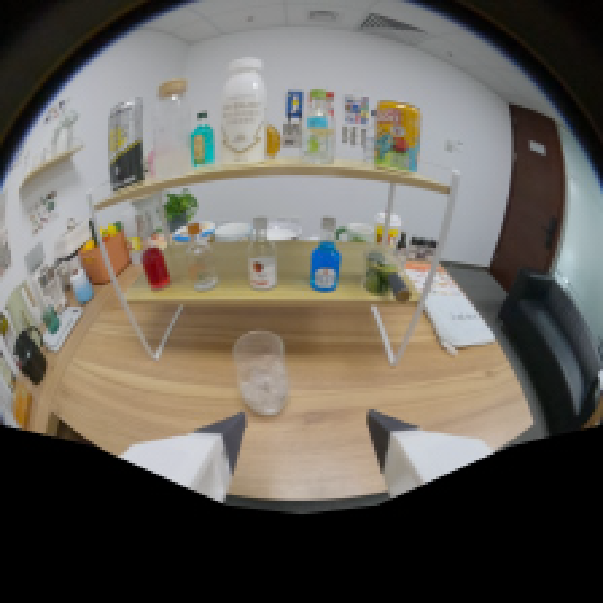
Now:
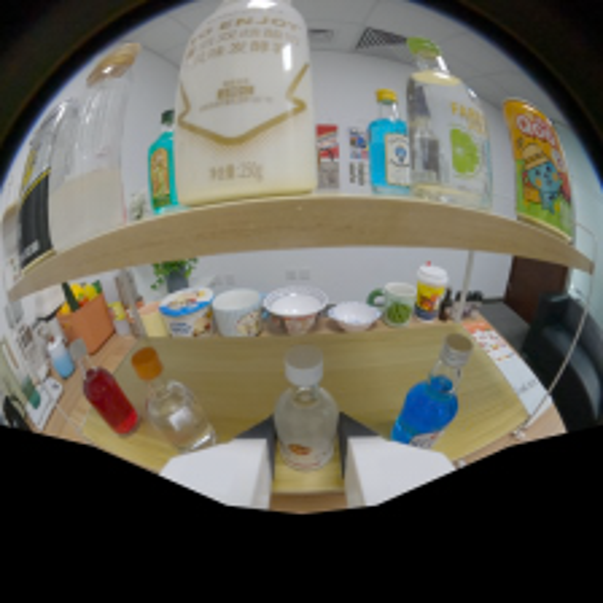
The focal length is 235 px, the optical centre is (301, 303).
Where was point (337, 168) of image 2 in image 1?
[333, 129]
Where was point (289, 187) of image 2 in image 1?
[254, 162]
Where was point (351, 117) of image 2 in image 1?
[348, 86]
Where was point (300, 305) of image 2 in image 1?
[279, 233]
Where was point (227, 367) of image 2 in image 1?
[226, 254]
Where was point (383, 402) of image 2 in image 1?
hidden
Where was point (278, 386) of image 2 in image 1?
hidden
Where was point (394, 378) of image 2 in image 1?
hidden
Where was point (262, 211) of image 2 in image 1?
[246, 169]
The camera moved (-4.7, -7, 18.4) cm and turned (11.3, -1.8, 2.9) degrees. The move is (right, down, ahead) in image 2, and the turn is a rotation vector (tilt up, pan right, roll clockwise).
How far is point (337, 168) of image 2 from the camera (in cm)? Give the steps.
Same point in image 1: (333, 129)
Lens distortion: too large to triangulate
Estimated depth ≈ 159.1 cm
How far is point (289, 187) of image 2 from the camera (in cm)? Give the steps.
Same point in image 1: (254, 162)
Lens distortion: too large to triangulate
Estimated depth ≈ 6.1 cm
